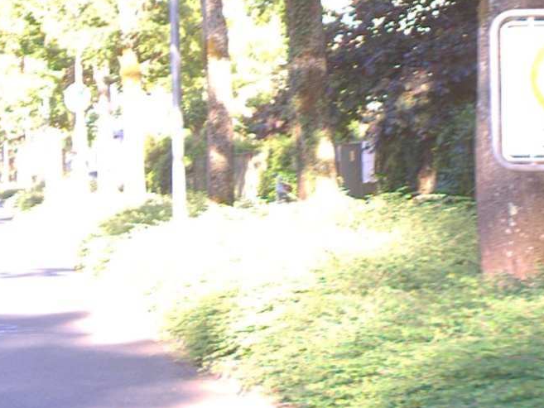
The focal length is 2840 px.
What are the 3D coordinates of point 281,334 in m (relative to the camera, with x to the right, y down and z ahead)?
(0.06, 0.84, 18.44)

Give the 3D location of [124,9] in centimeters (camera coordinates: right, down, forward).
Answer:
(-302, -396, 5806)

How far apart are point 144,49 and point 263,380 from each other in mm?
39523

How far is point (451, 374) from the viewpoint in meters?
11.6

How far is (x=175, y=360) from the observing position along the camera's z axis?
76.8ft

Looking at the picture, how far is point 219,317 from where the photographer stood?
21846 millimetres

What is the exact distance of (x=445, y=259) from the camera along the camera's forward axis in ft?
63.7

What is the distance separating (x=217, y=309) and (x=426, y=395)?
38.1 feet

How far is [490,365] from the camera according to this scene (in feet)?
38.6

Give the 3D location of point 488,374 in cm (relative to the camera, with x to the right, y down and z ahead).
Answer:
(84, 66, 1116)

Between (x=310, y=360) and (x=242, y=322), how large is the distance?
4809mm

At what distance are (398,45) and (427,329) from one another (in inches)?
1297

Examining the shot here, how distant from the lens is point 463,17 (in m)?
49.9

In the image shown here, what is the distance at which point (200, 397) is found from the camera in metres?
19.6

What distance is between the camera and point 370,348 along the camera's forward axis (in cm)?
1500

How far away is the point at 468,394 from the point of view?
11.5m
